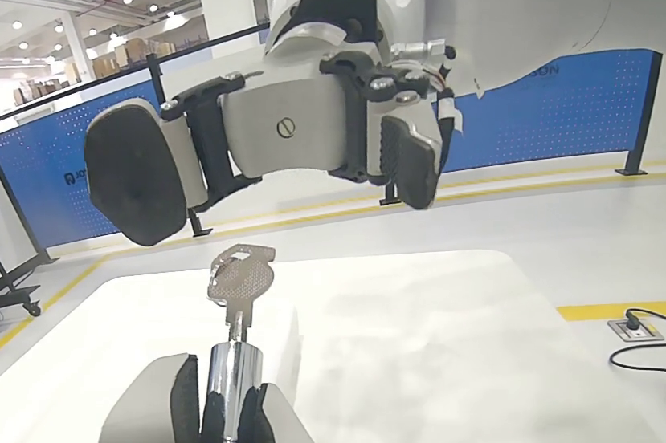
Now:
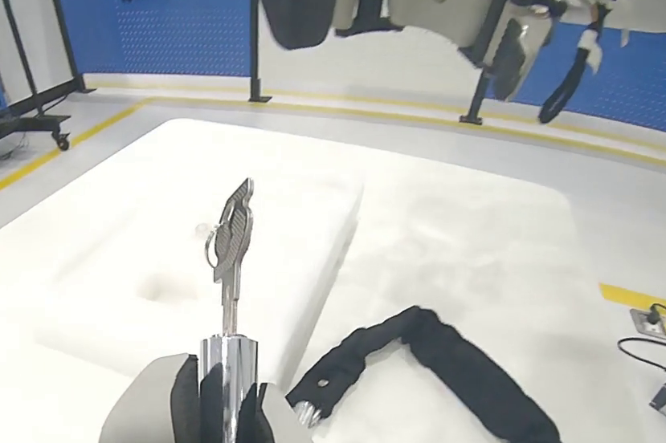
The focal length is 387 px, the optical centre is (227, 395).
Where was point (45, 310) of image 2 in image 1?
out of view
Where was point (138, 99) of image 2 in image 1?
[98, 258]
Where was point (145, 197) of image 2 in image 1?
[71, 377]
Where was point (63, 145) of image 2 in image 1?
[35, 312]
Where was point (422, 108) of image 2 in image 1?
[345, 203]
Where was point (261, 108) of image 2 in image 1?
[206, 240]
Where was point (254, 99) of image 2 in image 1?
[197, 233]
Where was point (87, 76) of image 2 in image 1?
[50, 249]
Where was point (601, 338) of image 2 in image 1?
[611, 403]
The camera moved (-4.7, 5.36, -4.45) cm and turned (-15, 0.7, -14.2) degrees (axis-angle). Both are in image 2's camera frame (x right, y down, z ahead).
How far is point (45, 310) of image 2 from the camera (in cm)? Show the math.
In image 1: out of view, so can't triangulate
Depth: about 26.7 cm
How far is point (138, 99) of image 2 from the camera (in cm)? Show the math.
In image 1: (98, 258)
Lens distortion: too large to triangulate
Depth: about 290.8 cm
